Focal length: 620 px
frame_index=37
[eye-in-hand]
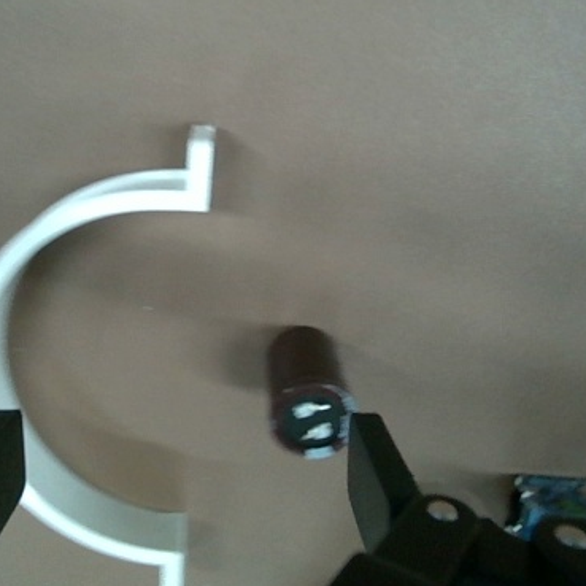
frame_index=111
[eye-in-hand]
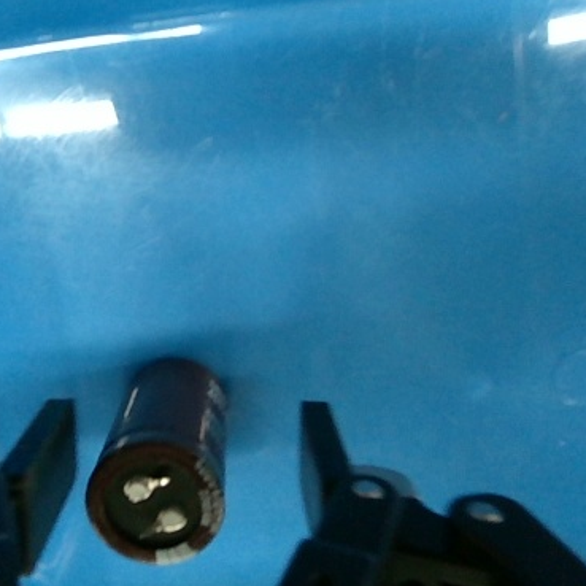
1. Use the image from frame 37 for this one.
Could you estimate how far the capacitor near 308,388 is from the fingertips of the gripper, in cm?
The fingertips are 5.7 centimetres from the capacitor near 308,388.
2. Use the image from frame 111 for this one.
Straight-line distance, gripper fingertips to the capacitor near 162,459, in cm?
approx 3.5 centimetres
